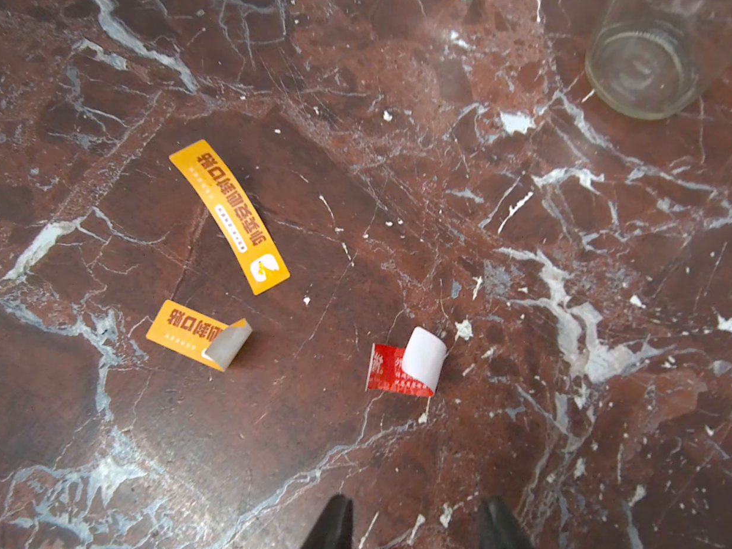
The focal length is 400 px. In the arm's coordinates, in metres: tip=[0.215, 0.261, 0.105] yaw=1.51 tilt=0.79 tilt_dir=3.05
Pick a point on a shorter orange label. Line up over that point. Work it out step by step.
Shorter orange label: at (184, 330)
Where the gripper would land: (407, 471)
Gap right in the picture: about -0.113 m
Gap up in the picture: about 0.060 m
Picture right, in the arm's axes = (cos(yaw), sin(yaw)) = (cos(1.51), sin(1.51)) = (0.061, 0.998)
Picture up, in the arm's axes = (-sin(yaw), cos(yaw)) = (-0.998, 0.061)
Move = gap right * picture right + gap up * picture up = -0.113 * (0.061, 0.998) + 0.060 * (-0.998, 0.061) = (-0.067, -0.109) m
Goal = tip + move = (0.215, 0.261) + (-0.067, -0.109) = (0.148, 0.152) m
Length of the move = sqrt((-0.067)^2 + (-0.109)^2) = 0.128 m
Lined up before moving (within 0.02 m)? 0.128 >= 0.02, so no
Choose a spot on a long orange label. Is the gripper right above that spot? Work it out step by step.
Long orange label: at (229, 216)
Where the gripper would land: (407, 471)
Gap right in the picture: about -0.096 m
Gap up in the picture: about 0.115 m
Picture right, in the arm's axes = (cos(yaw), sin(yaw)) = (cos(1.51), sin(1.51)) = (0.061, 0.998)
Picture up, in the arm's axes = (-sin(yaw), cos(yaw)) = (-0.998, 0.061)
Move = gap right * picture right + gap up * picture up = -0.096 * (0.061, 0.998) + 0.115 * (-0.998, 0.061) = (-0.121, -0.089) m
Goal = tip + move = (0.215, 0.261) + (-0.121, -0.089) = (0.094, 0.172) m
Length of the move = sqrt((-0.121)^2 + (-0.089)^2) = 0.150 m
Lined up (within 0.02 m)? 0.150 >= 0.02, so no
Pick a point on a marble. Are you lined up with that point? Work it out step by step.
Marble: at (718, 418)
Where the gripper would land: (407, 471)
Gap right in the picture: about 0.157 m
Gap up in the picture: about 0.024 m
Picture right, in the arm's axes = (cos(yaw), sin(yaw)) = (cos(1.51), sin(1.51)) = (0.061, 0.998)
Picture up, in the arm's axes = (-sin(yaw), cos(yaw)) = (-0.998, 0.061)
Move = gap right * picture right + gap up * picture up = 0.157 * (0.061, 0.998) + 0.024 * (-0.998, 0.061) = (-0.014, 0.158) m
Goal = tip + move = (0.215, 0.261) + (-0.014, 0.158) = (0.201, 0.419) m
Length of the move = sqrt((-0.014)^2 + 0.158^2) = 0.159 m
Lined up (within 0.02 m)? 0.159 >= 0.02, so no
